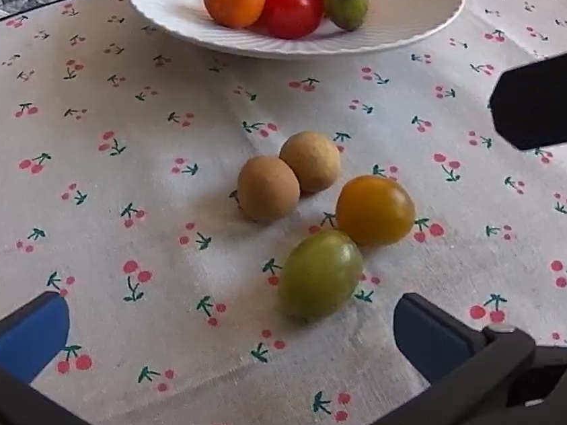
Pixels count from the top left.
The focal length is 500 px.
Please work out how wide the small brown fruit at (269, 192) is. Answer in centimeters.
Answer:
2.6
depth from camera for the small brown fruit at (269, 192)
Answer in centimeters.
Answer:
20.4
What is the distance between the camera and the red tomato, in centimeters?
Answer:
28.7
